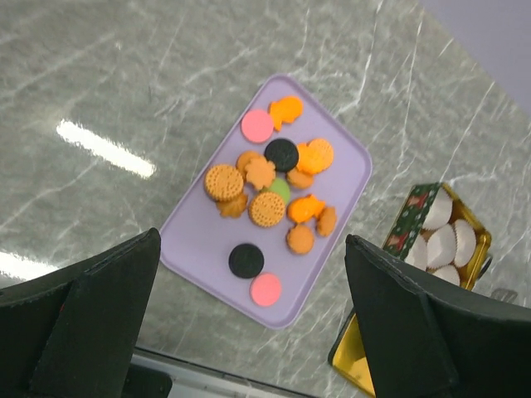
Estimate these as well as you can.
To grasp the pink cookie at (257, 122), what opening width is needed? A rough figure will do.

~0.04 meters

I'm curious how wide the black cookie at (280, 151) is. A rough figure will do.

~0.05 meters

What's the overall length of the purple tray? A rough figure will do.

~0.31 meters

